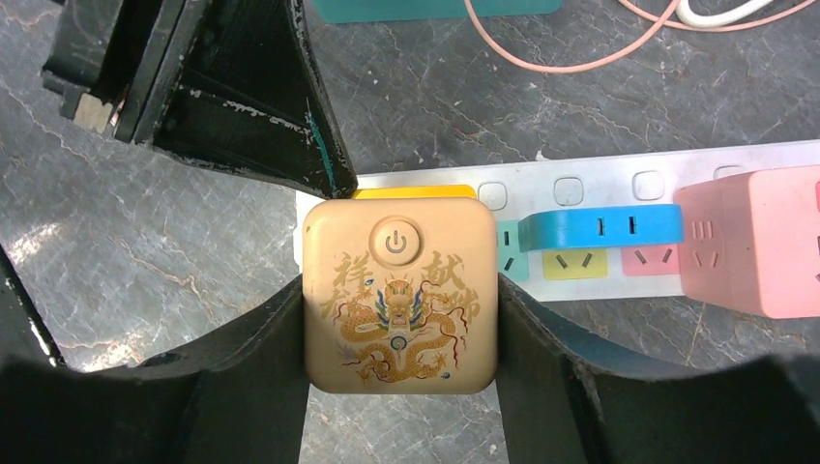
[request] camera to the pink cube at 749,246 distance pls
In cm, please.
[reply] approx. 16.7 centimeters
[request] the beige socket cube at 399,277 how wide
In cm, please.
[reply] approx. 5.5 centimeters
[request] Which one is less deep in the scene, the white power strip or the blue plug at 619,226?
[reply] the blue plug
